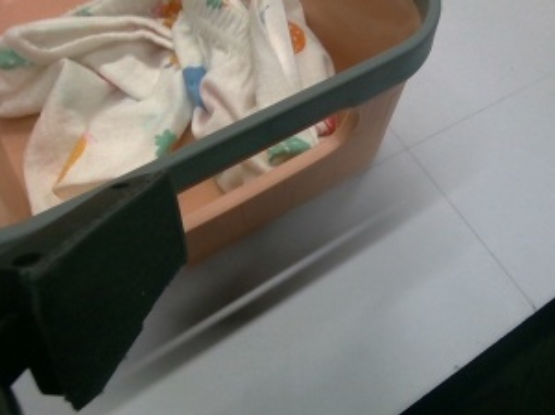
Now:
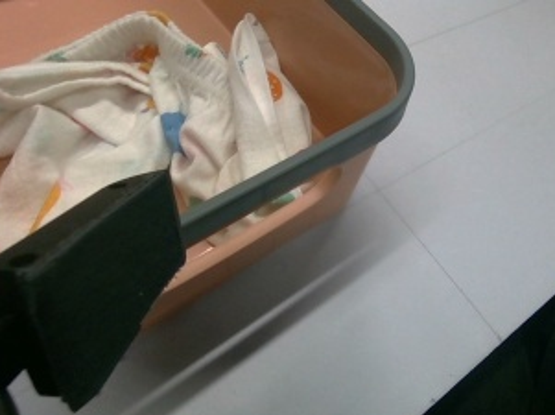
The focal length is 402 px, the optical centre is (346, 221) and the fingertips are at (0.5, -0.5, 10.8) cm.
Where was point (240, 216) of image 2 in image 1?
[246, 156]
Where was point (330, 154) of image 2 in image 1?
[344, 90]
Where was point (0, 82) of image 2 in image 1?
[28, 35]
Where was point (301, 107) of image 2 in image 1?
[324, 58]
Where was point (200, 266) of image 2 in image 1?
[214, 211]
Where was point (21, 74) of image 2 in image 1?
[47, 27]
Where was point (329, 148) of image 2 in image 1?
[342, 84]
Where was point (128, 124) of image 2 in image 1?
[151, 79]
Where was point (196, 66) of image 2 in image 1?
[217, 18]
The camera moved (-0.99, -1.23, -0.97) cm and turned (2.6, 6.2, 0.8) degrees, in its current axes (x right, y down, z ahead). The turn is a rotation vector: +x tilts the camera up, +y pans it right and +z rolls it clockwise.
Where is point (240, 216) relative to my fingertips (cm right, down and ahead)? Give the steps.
Match in image 1: (246, 156)
Lens distortion: small
Corrected for the turn = (246, 156) rotated by (-2.6, -6.2, -0.8) degrees = (198, 174)
Parallax in x = 198 - 240 = -42 px
Pixels from centre = 198 - 346 = -148 px
Depth = (focal length × move right - pixels from centre × move ahead) / parallax = (402 × (-0.99) - (-148) × (-0.97)) / (-42) = (-397.98 - 143.56) / (-42) = -541.54 / (-42) = 12.9 cm
Right of the camera = (x - centre x) × depth / focal length = (240 - 346) × 12.9 / 402 = -3.4 cm
Down from the camera = (y - centre y) × depth / focal length = (216 - 221) × 12.9 / 402 = -0.2 cm
From the fingertips = (right, down, depth) - fingertips = (-3.4, -0.2, 12.9) - (0.5, -0.5, 10.8) = (-3.9, 0.3, 2.1) cm
Would the fingertips close on that exact spot? no
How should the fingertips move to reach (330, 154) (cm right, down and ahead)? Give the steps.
Match in image 1: (344, 90)
Lens distortion: small
Corrected for the turn = (344, 90) rotated by (-2.6, -6.2, -0.8) degrees = (299, 109)
Parallax in y = 109 - 154 = -45 px
Pixels from centre = 109 - 221 = -112 px
Depth = (focal length × move down - pixels from centre × move ahead) / parallax = (402 × (-1.23) - (-112) × (-0.97)) / (-45) = (-494.46 - 108.64) / (-45) = -603.1 / (-45) = 13.4 cm
Right of the camera = (x - centre x) × depth / focal length = (330 - 346) × 13.4 / 402 = -0.5 cm
Down from the camera = (y - centre y) × depth / focal length = (154 - 221) × 13.4 / 402 = -2.2 cm
From the fingertips = (right, down, depth) - fingertips = (-0.5, -2.2, 13.4) - (0.5, -0.5, 10.8) = (-1.0, -1.7, 2.6) cm
Would the fingertips close on that exact spot? no
